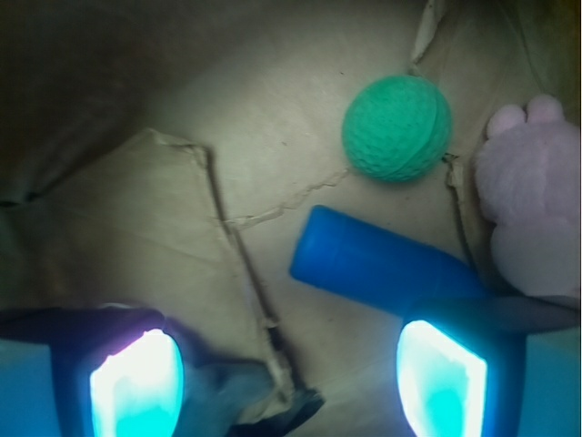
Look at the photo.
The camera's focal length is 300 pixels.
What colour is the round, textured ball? The ball is green.
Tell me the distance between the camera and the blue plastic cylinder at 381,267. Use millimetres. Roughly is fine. 98mm.
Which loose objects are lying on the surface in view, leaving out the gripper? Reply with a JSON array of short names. ["textured ball", "cylinder", "plush toy"]
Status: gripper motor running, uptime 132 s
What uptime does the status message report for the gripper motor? The reported uptime is 132 s.
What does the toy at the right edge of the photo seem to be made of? It seems to be made of soft, plush fabric.
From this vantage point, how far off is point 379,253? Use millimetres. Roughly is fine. 99mm.
